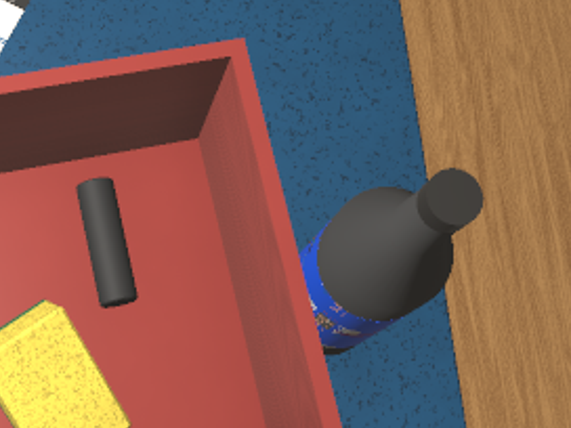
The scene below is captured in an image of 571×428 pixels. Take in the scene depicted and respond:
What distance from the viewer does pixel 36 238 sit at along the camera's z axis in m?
0.875

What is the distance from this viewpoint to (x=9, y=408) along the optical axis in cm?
76.2

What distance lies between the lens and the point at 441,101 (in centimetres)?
184.3

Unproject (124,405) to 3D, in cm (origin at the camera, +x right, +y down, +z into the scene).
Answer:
(-11.3, 13.4, 85.7)

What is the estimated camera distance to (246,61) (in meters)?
0.760

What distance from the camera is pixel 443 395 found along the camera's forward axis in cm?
90.8

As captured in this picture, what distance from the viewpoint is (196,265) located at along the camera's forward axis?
0.893 metres

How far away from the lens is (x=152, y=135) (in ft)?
2.891

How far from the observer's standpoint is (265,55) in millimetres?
949

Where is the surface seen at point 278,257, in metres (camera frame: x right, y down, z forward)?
(-0.005, 0.026, 0.740)

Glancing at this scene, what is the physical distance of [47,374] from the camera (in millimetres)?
770

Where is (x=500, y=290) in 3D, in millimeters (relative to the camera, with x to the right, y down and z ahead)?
(310, 110, 1784)
